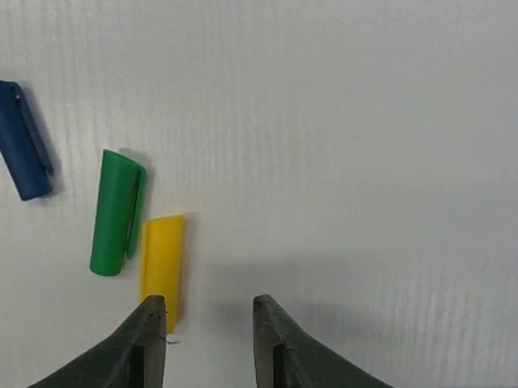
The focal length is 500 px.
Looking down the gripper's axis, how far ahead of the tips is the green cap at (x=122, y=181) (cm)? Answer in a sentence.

The approach depth from the fingertips to the green cap at (x=122, y=181) is about 3.8 centimetres.

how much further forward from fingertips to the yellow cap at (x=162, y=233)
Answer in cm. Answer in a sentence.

Projected onto the approach axis, the distance from the fingertips to the yellow cap at (x=162, y=233) comes to 2.6 centimetres.

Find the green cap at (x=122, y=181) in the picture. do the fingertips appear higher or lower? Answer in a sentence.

In the picture, the fingertips appear lower than the green cap at (x=122, y=181).

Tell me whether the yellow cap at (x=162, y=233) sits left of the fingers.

yep

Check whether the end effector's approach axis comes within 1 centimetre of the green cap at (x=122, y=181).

nope

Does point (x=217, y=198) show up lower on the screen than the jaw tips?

Nope.

